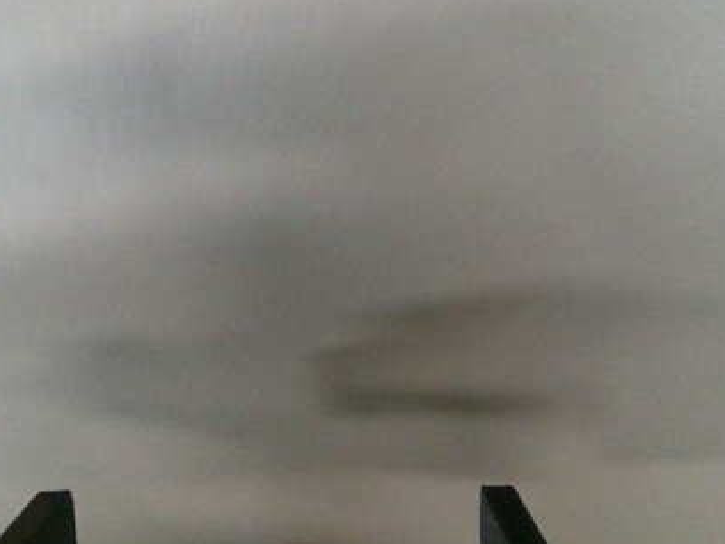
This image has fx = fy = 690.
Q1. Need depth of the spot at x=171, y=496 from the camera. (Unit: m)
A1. 0.234

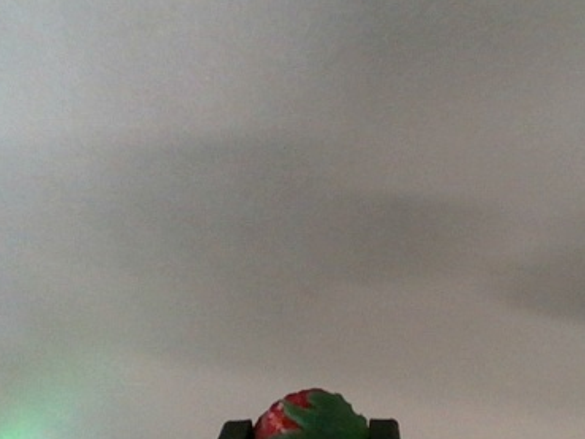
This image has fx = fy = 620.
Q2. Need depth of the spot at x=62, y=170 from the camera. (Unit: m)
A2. 0.282

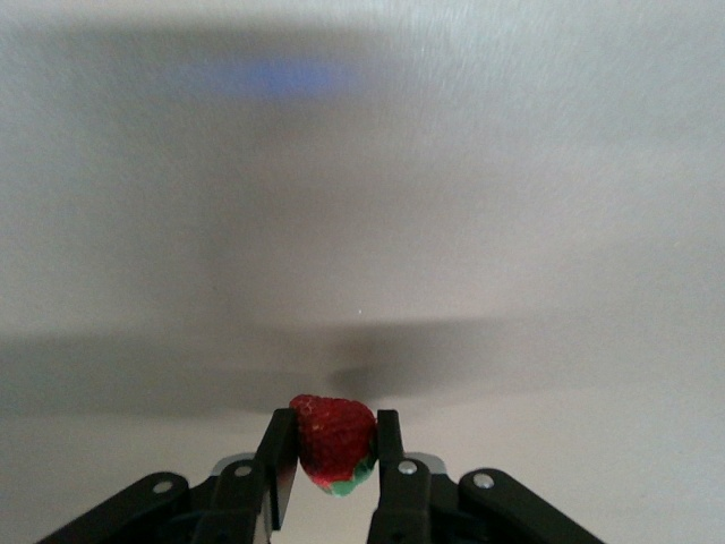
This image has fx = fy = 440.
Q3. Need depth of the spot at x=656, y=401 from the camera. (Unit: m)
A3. 0.198

